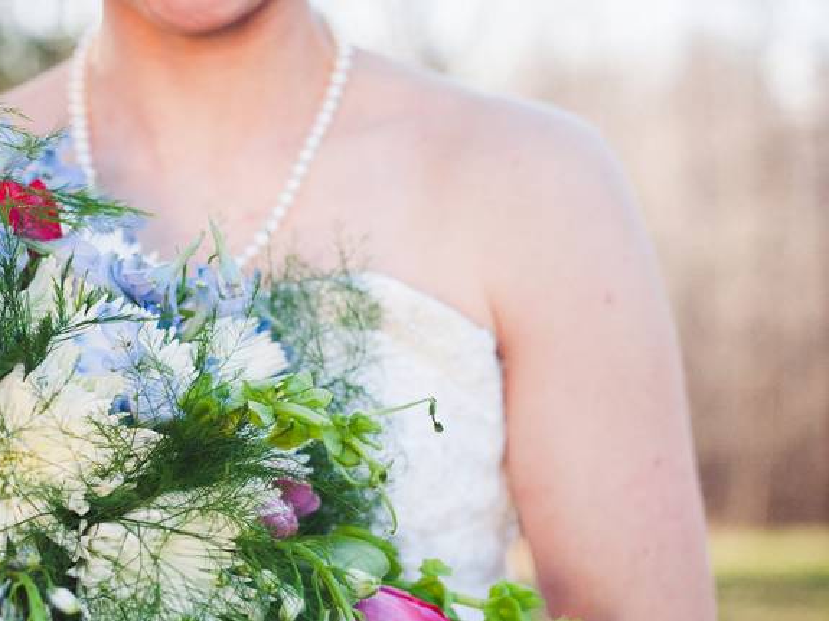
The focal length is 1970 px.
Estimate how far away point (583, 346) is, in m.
0.97
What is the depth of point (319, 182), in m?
1.08
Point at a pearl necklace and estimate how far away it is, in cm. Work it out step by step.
Pixel: (293, 176)
Edges: (68, 115), (316, 150)
Span in pixels = √((316 − 68)² + (150 − 115)²) = 250 px
Actual span ≈ 14.2 cm
Distance = focal length × actual span ÷ span in pixels = 1970 × 14.2 ÷ 250 = 111.9 cm
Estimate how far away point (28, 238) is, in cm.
78.6
